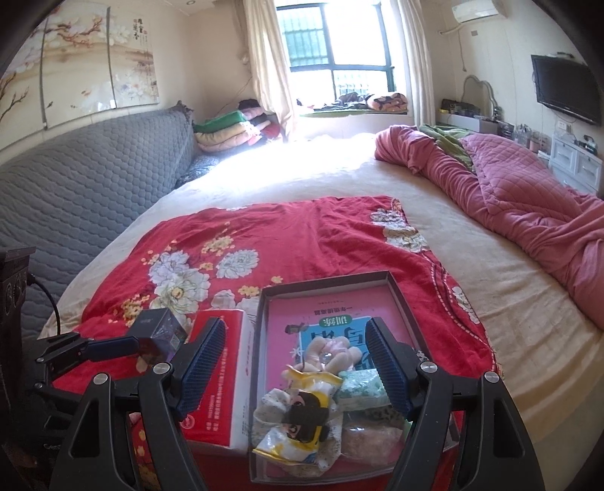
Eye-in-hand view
For this image, determine the depth of point 192,144.
=> 160.9 cm
Check which of the dark cube box and point 315,457 is farther from the camera. Not visible? Then just say n/a.
=> The dark cube box
From this vantage point, how far off is point 390,96?
=> 224.0 cm
